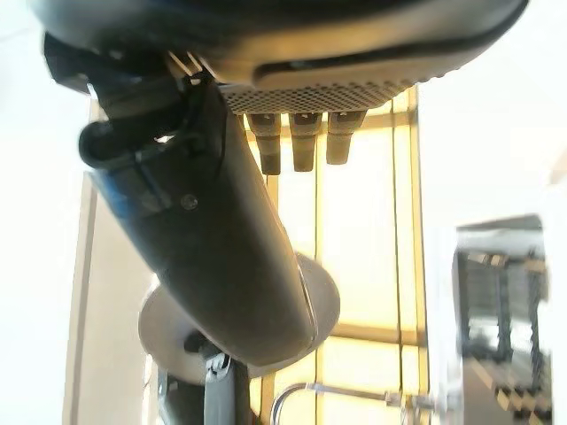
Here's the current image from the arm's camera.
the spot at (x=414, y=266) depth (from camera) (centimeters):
73.1
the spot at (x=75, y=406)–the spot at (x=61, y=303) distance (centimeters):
20.4
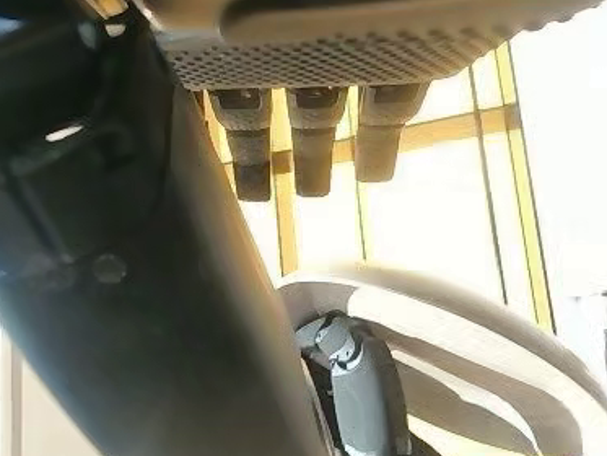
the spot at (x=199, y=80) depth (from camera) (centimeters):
8.3
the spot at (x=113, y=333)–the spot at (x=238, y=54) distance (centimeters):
4.2
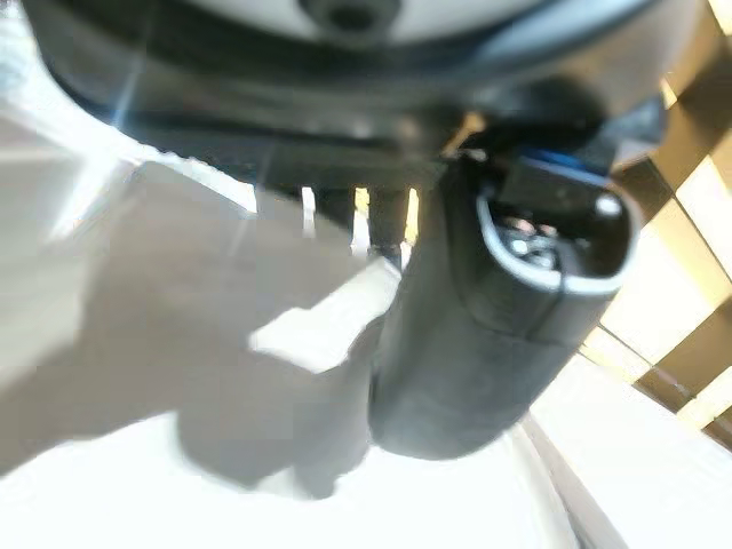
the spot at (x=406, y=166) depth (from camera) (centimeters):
6.8
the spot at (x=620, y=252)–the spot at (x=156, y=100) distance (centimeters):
7.1
